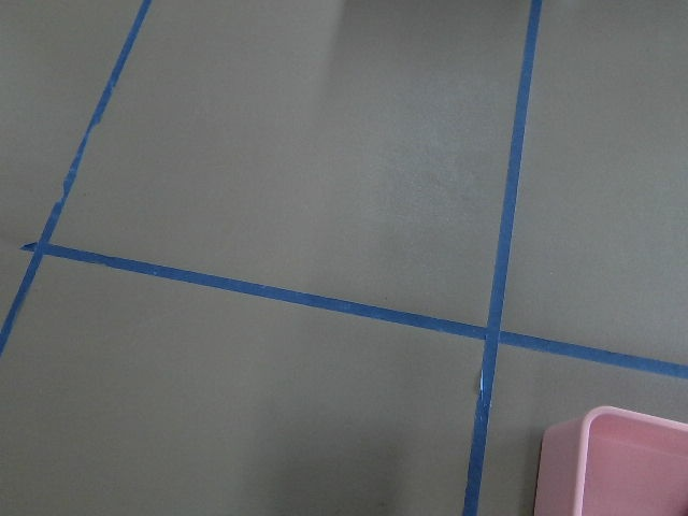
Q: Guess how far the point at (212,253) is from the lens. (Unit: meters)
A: 0.435
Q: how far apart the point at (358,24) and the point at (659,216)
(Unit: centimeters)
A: 33.1
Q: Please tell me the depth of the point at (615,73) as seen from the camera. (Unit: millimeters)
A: 459
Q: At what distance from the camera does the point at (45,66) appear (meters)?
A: 0.516
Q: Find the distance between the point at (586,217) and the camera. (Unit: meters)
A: 0.419
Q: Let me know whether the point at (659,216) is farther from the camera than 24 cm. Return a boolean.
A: True
